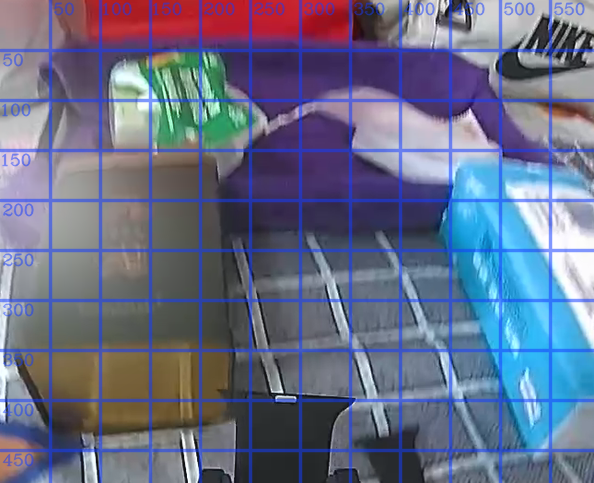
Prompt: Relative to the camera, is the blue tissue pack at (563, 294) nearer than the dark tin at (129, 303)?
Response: no

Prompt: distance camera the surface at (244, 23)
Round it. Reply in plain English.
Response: The range from the camera to the surface at (244, 23) is 45 centimetres.

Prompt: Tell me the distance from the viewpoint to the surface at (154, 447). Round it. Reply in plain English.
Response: Along the camera's viewing axis, the surface at (154, 447) is 22 centimetres out.

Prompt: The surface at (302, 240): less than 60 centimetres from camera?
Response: yes

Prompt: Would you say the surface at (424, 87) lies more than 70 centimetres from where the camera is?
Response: no

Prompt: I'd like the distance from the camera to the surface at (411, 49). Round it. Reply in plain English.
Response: The surface at (411, 49) is at a depth of 48 centimetres.

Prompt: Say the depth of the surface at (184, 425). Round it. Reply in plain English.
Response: Along the camera's viewing axis, the surface at (184, 425) is 23 centimetres out.

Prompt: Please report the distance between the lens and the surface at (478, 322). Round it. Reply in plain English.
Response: The estimated depth of the surface at (478, 322) from the camera is 29 centimetres.

